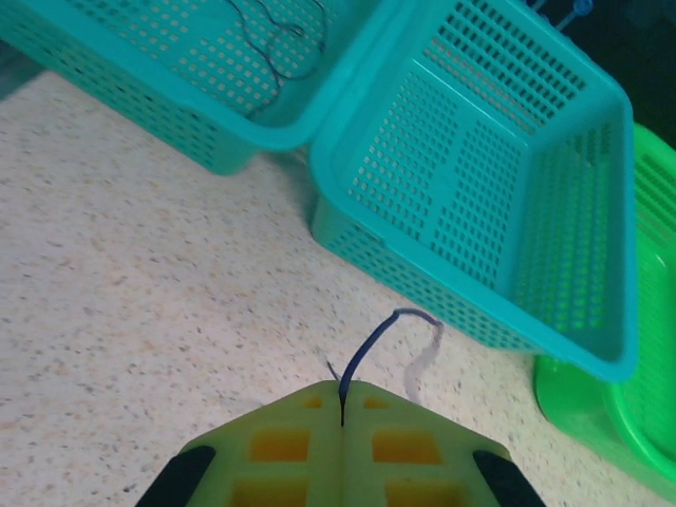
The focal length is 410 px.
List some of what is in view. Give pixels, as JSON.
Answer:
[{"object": "dark cable", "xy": [364, 352]}]

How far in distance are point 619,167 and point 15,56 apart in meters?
0.50

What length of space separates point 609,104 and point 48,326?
1.776 ft

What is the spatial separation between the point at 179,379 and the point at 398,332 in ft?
0.55

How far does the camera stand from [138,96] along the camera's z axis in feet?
0.83

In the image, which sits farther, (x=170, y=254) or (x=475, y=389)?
(x=475, y=389)

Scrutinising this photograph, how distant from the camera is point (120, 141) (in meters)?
0.29

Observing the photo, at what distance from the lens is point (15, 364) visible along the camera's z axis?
0.22m

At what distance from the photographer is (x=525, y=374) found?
0.38 meters

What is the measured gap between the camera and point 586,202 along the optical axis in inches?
15.15

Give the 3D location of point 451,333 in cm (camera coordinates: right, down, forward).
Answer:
(9.9, 7.0, 35.7)

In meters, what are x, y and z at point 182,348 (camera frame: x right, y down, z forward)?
(-0.099, 0.060, 0.260)

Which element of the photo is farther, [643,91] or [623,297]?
[643,91]

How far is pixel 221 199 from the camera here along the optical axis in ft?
1.02

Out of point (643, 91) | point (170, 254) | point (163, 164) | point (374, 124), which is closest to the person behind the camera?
point (170, 254)

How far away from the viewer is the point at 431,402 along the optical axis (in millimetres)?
323

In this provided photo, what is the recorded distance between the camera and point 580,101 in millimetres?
452

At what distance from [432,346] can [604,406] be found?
0.410 feet
